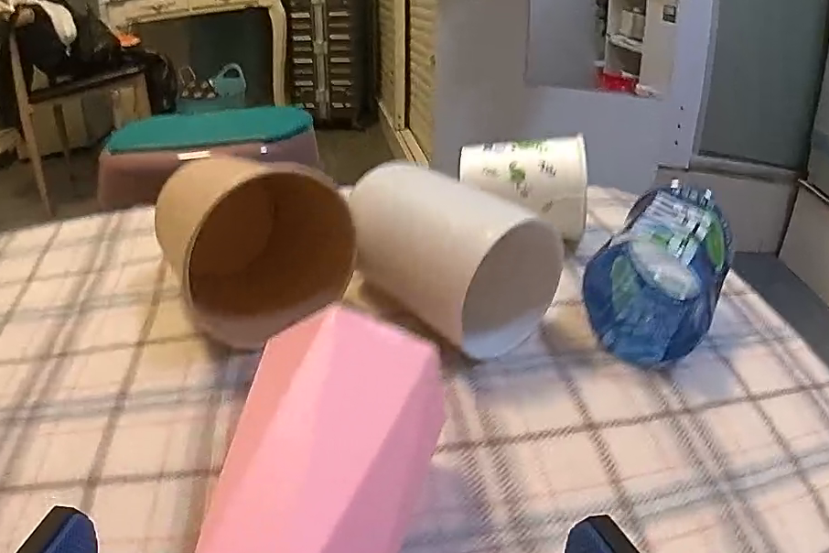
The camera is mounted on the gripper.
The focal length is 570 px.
Which way should the brown paper cup located at (260, 242) be pushed to move it toward the nearest side edge of the photo, left or right?
left
Is the claim 'the brown paper cup located at (260, 242) is nearer the camera than the pink hexagonal cup located at (341, 420)' false?
yes
Scanning the photo from top to bottom, do you reach the white cup located at (458, 254) before the pink hexagonal cup located at (341, 420)?
yes
Which side of the white cup located at (458, 254), left or right from the camera's view, is nearer to the brown paper cup located at (260, 242) for a hand to reach in?
left
